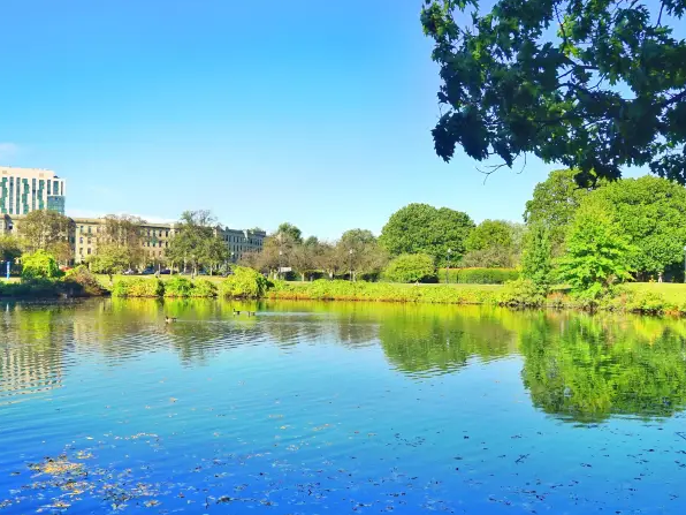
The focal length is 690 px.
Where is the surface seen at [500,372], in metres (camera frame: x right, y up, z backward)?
(5.78, -4.25, -25.59)

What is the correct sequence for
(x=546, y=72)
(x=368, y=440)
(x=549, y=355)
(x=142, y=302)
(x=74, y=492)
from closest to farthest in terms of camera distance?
(x=546, y=72) < (x=74, y=492) < (x=368, y=440) < (x=549, y=355) < (x=142, y=302)

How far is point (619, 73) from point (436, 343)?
30.3 metres

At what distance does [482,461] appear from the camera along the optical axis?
13.3 metres

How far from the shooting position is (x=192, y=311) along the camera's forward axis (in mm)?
59192

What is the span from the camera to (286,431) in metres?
15.5

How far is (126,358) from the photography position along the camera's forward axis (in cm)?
2747

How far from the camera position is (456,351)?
32.1 meters

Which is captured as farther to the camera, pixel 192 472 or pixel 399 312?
pixel 399 312

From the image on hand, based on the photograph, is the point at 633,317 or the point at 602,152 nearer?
the point at 602,152

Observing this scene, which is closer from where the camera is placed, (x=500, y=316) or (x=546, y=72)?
(x=546, y=72)

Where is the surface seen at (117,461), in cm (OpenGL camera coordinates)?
(-415, -376, -1259)

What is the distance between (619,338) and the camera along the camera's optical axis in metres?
39.6

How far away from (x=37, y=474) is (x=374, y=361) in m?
18.4

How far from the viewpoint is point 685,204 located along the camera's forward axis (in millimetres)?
73054

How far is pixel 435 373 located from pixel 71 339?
19.3 meters

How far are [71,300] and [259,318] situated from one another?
107 feet

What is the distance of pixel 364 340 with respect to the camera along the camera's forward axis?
122 feet

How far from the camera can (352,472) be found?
12269 mm

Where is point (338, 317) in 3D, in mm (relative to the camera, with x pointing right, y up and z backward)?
(-331, -4815, -55510)

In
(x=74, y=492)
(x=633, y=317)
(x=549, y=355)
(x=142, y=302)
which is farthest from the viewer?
(x=142, y=302)

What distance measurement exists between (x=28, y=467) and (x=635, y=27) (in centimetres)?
1153

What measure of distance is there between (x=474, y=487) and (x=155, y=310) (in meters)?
52.3
